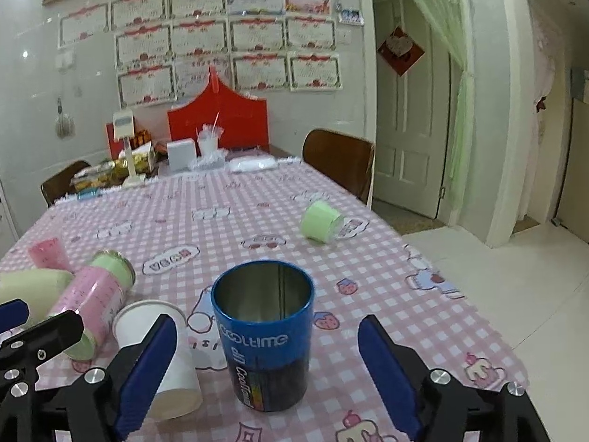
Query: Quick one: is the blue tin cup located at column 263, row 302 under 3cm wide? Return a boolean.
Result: False
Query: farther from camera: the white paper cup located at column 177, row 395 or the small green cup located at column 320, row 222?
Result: small green cup
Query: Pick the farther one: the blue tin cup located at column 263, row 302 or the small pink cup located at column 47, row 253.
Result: small pink cup
